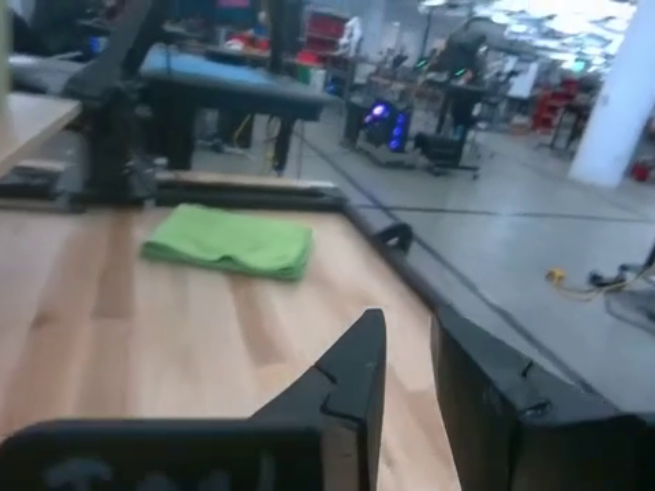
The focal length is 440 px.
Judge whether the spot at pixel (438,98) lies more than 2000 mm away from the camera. Yes.
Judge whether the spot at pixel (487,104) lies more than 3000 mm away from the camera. Yes.
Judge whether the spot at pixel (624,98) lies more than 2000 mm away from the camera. Yes.
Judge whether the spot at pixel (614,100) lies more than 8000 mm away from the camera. No.
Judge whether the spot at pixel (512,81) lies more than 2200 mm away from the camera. Yes.
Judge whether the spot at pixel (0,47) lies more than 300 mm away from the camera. Yes.
